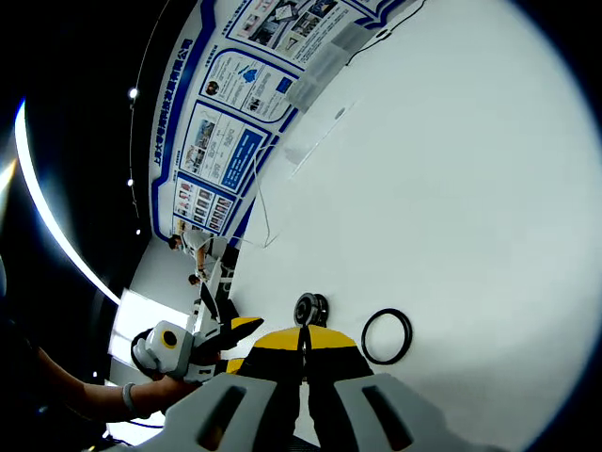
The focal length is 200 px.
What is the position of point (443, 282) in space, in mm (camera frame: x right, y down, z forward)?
(92, 33, 106)

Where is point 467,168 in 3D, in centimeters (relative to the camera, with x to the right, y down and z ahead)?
(12.8, -5.1, 11.2)

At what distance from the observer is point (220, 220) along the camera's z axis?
3325 mm

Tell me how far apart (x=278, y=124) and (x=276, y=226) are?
198.4 centimetres

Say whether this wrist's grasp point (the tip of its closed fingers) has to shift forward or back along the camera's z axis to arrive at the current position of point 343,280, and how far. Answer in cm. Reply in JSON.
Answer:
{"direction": "forward", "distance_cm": 7.5}

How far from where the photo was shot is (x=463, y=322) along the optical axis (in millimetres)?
81

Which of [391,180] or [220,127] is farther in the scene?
[220,127]

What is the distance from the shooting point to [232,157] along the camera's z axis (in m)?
2.371

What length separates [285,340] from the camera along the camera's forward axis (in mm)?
85

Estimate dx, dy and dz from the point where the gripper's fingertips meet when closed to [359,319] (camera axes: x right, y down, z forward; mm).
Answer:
(44, 14, 32)

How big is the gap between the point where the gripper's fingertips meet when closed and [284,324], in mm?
161

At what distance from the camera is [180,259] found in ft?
13.088

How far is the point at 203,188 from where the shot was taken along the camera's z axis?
9.076 feet

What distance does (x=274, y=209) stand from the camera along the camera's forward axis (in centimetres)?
59.1

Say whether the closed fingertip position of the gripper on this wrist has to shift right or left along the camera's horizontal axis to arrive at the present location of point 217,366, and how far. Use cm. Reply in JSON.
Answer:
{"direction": "left", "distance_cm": 11.2}

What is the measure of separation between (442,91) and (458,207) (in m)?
0.164

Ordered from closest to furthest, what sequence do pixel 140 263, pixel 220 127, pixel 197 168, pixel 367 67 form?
pixel 367 67
pixel 220 127
pixel 197 168
pixel 140 263

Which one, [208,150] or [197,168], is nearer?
[208,150]

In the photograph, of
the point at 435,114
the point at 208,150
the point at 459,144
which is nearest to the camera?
the point at 459,144

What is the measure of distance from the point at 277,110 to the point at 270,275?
2.088 m

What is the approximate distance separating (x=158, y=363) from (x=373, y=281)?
0.919ft

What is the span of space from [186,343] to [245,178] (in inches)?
105.76

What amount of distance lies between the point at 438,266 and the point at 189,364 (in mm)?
311

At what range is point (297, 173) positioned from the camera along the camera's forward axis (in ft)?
1.734

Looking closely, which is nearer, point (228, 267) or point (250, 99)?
point (250, 99)

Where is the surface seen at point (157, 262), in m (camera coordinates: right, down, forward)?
(-3.422, 0.686, 3.683)

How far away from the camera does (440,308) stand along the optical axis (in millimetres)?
100
